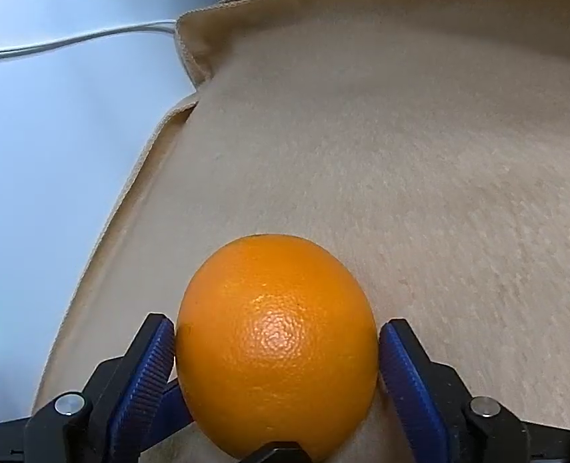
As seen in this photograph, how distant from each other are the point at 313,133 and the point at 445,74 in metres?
0.067

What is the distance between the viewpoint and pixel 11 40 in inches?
7.05

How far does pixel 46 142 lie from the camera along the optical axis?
218 millimetres

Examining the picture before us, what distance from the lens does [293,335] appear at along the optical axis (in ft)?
0.342

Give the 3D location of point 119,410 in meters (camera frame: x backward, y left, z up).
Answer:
(-0.075, 0.035, -0.038)

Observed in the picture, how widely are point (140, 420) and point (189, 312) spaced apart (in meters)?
0.039

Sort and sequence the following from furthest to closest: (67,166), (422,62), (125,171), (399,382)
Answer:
(125,171), (67,166), (422,62), (399,382)

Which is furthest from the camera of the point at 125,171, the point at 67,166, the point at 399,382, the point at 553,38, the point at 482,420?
the point at 125,171

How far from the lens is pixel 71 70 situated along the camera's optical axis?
0.212m

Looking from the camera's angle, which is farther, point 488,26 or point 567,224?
point 488,26

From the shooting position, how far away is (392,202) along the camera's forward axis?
0.499 feet

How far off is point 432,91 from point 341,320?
102 mm

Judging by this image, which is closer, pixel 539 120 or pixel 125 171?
pixel 539 120

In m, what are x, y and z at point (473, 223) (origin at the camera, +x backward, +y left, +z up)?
(-0.130, -0.064, 0.003)

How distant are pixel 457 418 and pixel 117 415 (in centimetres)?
7.0

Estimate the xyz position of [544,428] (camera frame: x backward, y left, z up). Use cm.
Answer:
(-7.0, -5.7, -4.4)

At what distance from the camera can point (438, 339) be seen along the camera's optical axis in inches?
4.94

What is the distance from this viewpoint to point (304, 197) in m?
0.180

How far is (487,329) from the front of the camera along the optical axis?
116 millimetres

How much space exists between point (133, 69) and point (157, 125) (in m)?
0.043

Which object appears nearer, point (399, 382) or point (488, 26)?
point (399, 382)

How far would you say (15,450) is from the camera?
2.40 inches

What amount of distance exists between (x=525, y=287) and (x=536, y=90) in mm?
72
